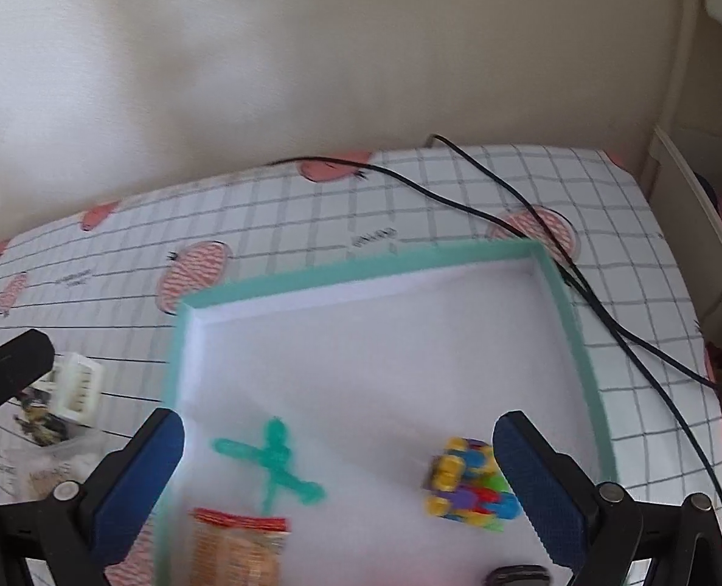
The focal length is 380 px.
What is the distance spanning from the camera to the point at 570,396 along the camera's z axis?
0.174 metres

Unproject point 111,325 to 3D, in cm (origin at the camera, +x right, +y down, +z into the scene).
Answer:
(-20.7, 2.6, 26.0)

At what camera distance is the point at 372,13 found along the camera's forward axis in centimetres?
26.1

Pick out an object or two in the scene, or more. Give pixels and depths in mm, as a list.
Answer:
- snack packet [238, 555]: 137 mm
- teal-rimmed box [572, 336]: 175 mm
- coloured block toy [469, 488]: 133 mm

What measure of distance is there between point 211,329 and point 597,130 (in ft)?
1.386

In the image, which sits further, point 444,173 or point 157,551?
point 444,173

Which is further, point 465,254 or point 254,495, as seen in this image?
point 465,254

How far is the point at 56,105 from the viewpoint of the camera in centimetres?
30.2

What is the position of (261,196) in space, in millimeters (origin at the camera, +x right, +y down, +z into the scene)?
(-84, -83, 306)

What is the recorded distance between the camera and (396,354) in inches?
8.16

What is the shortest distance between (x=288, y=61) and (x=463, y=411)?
0.328m

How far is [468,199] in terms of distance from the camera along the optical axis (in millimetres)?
267

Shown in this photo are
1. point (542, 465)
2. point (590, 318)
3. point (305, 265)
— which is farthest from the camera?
point (305, 265)

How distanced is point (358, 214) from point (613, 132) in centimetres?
31.1

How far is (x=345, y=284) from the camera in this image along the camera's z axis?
224mm

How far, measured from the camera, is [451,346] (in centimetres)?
20.4

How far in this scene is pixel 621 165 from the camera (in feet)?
0.876

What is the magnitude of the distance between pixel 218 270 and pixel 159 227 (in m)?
0.104
